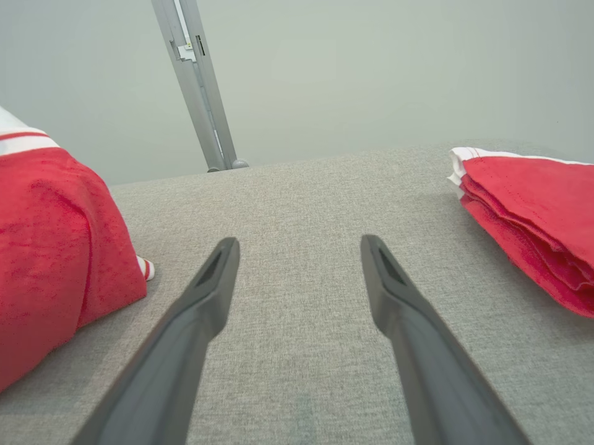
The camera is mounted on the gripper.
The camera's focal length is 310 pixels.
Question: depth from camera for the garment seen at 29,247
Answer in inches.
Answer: 6 in

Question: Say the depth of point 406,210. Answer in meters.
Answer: 0.27 m

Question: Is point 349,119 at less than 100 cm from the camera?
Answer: Yes

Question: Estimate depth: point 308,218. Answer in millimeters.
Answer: 279 mm

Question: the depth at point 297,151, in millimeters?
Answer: 716 mm

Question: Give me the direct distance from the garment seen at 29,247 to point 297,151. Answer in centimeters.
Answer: 61 cm

